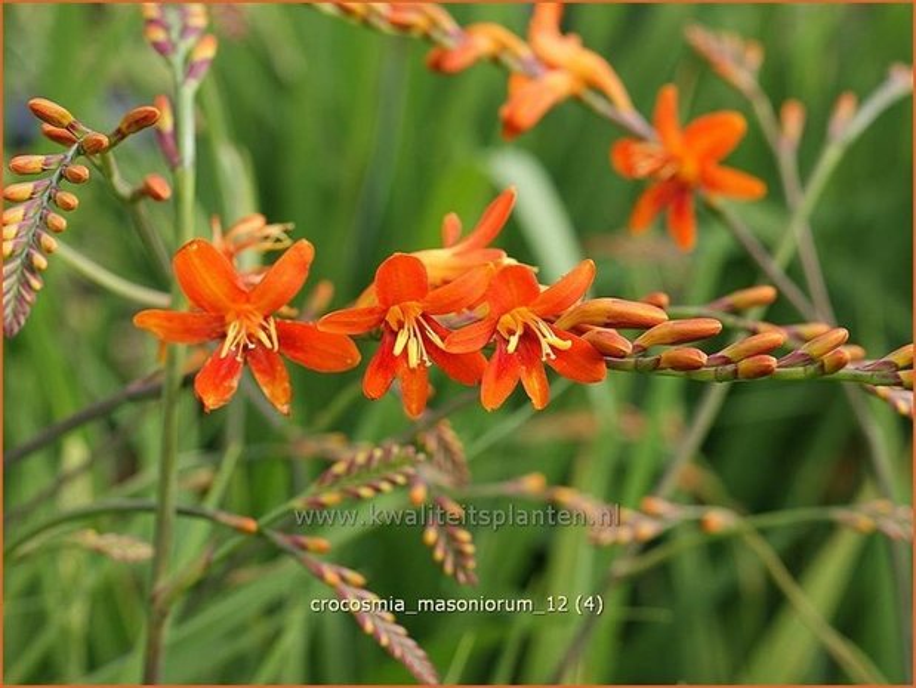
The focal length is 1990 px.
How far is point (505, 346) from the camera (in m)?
0.47
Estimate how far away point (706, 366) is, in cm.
44.6
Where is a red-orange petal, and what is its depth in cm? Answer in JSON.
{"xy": [181, 326], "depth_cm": 47.6}
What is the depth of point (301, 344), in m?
0.48
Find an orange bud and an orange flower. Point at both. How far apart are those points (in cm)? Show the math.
Orange bud: pixel (611, 314), depth ≈ 45.5 cm
Orange flower: pixel (246, 323), depth ≈ 47.7 cm
Gap across the image ≈ 8.6 cm
Depth gap = 47.7 - 45.5 = 2.2 cm
Straight-line distance = sqrt(gap across the image^2 + depth gap^2) = sqrt(8.6^2 + 2.2^2) = 8.9 cm
